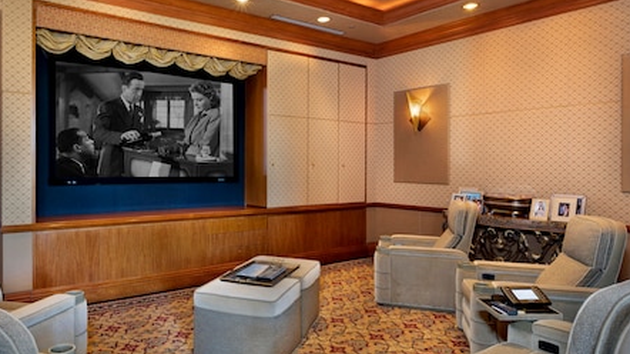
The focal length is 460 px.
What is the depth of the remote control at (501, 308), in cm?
249.2
